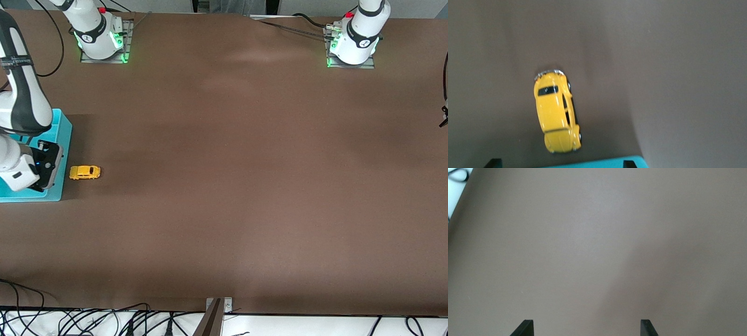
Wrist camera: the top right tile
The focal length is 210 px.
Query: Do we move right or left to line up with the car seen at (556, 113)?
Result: Left
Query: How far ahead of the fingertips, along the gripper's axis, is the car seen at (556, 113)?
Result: About 8.6 centimetres
